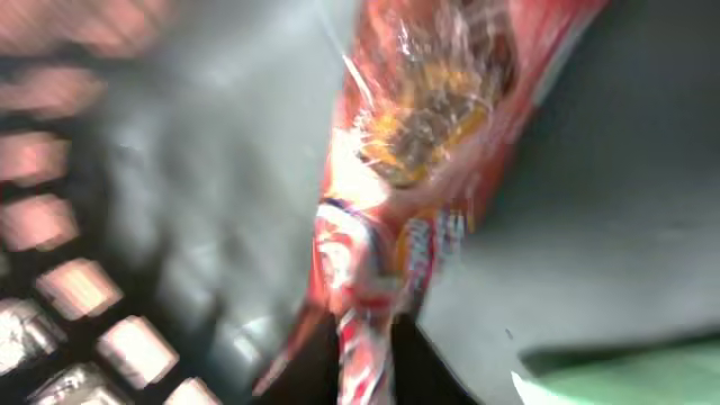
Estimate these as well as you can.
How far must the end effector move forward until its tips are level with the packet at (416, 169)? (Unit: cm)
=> 1.3 centimeters
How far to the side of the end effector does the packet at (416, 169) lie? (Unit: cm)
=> Right: 1.4 centimeters
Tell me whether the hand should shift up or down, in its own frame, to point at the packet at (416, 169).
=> Up
